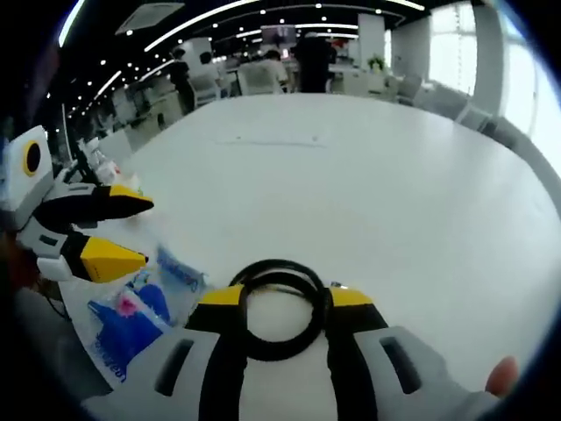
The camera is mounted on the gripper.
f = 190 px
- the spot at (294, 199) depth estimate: 27.5 cm
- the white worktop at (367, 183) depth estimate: 28.7 cm
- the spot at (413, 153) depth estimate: 34.9 cm
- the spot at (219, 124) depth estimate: 58.2 cm
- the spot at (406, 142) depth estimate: 39.0 cm
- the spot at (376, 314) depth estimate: 6.4 cm
